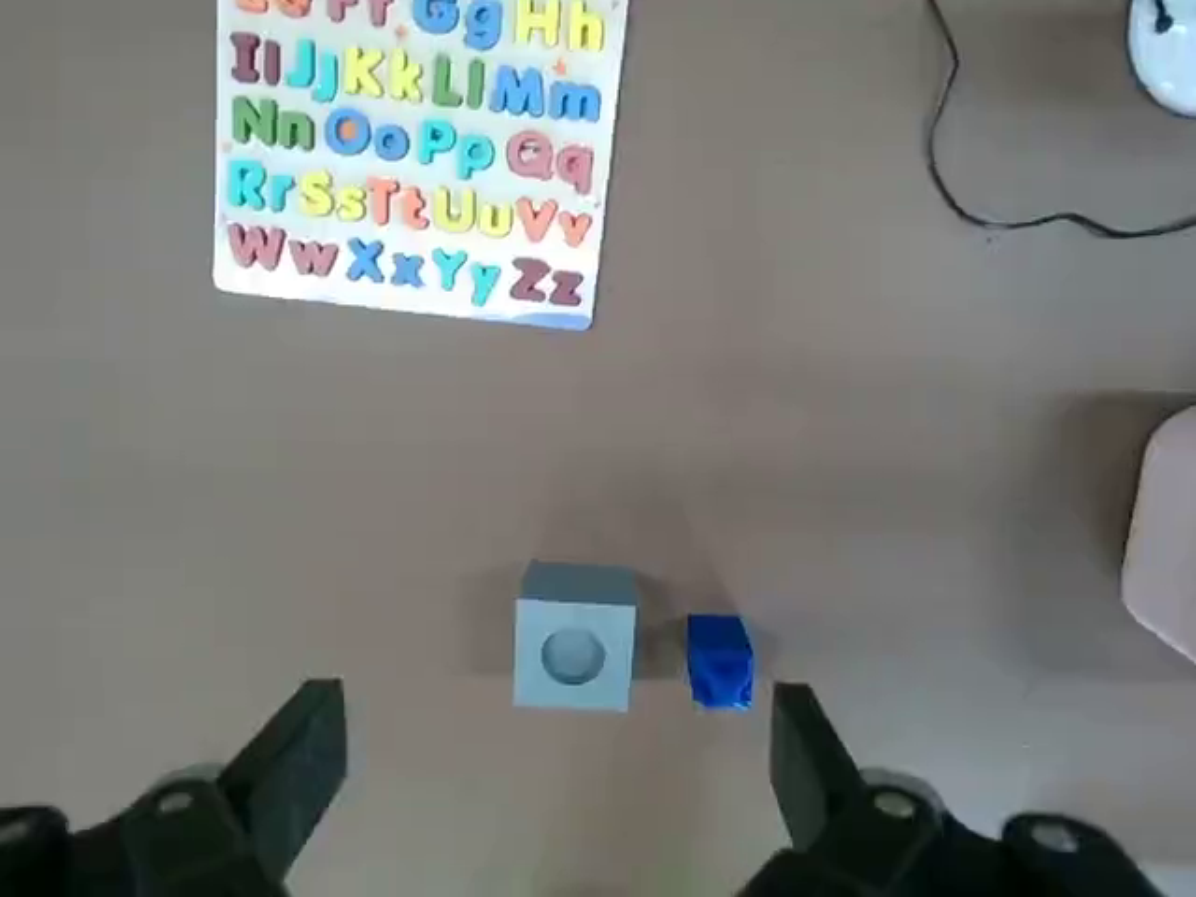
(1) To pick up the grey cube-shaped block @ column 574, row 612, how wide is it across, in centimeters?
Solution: 9.0 centimeters wide.
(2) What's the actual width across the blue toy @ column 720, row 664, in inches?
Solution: I'd put it at 2.0 inches.
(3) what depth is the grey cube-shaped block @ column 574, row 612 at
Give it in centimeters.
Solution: 55.1 centimeters.
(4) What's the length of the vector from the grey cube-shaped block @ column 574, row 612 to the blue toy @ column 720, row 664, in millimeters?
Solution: Best guess: 122 millimeters.
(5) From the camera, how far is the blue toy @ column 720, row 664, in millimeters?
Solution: Its depth is about 564 millimeters.
